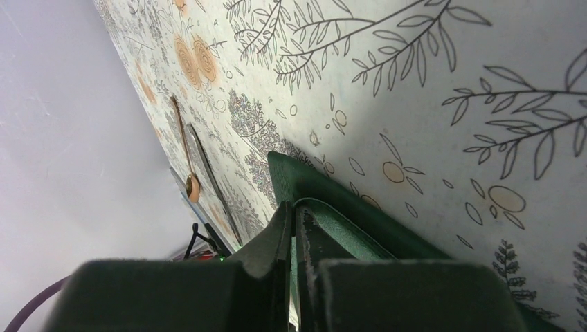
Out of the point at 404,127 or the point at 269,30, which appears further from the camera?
the point at 269,30

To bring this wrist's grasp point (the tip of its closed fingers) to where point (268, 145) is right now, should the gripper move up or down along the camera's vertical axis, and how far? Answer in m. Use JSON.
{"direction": "up", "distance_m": 0.032}

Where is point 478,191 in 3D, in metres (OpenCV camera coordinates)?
(0.047, 0.006, 0.077)

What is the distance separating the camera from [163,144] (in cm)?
61.5

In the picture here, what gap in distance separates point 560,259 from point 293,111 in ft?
0.33

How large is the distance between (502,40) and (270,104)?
0.10m

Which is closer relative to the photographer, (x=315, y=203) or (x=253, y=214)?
(x=315, y=203)

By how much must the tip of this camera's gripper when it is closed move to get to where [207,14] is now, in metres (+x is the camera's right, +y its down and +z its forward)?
(-0.046, -0.099, 0.006)

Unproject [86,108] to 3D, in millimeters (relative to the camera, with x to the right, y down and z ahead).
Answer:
(-398, -115, 563)

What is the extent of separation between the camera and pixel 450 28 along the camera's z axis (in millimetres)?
63

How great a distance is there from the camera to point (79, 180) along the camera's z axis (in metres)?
0.62

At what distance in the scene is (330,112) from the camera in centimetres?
11.1

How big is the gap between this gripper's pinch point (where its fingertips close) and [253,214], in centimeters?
13.5

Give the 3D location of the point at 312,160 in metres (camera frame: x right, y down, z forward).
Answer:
(0.007, -0.004, 0.139)

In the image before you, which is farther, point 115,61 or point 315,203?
point 115,61

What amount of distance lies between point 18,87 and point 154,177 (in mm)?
300

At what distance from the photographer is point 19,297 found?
0.65 m

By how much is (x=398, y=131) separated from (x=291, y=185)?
0.08 metres

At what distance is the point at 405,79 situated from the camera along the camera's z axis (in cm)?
7.8

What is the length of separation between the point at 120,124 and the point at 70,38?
17.3cm

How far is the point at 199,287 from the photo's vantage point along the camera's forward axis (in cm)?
3.2

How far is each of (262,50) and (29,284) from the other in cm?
83.4

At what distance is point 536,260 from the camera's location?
73mm

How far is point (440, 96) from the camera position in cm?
7.3

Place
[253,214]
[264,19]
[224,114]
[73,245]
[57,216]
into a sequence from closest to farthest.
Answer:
[264,19] < [224,114] < [253,214] < [57,216] < [73,245]

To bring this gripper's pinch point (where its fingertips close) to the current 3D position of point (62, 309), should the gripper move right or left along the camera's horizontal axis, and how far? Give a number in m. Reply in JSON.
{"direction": "left", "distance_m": 0.023}

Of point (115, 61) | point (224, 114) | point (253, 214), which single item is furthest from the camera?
point (115, 61)
